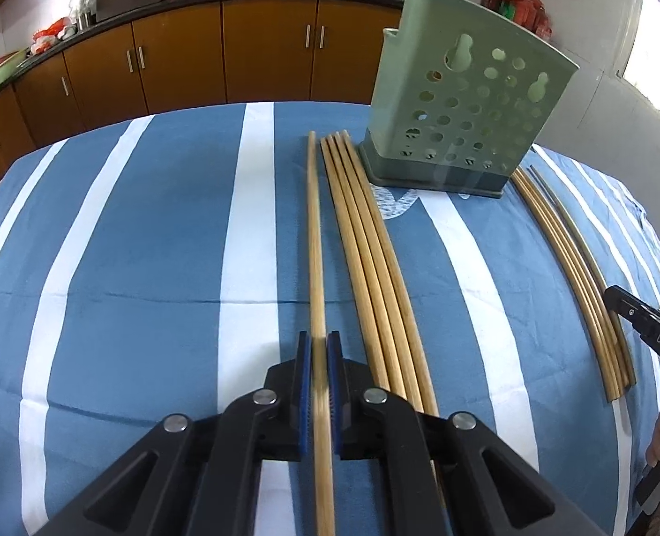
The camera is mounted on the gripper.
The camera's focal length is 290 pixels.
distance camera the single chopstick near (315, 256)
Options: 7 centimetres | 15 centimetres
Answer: 15 centimetres
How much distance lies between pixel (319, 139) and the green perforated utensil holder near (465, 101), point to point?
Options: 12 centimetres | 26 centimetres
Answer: 12 centimetres
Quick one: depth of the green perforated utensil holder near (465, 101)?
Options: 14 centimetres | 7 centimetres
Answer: 14 centimetres
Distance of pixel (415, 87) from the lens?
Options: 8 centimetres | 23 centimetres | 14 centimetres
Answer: 14 centimetres
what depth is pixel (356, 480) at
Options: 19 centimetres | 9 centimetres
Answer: 9 centimetres
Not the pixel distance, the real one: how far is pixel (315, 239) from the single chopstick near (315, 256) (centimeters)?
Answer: 1 centimetre
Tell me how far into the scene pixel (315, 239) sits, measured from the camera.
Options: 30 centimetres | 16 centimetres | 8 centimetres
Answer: 16 centimetres
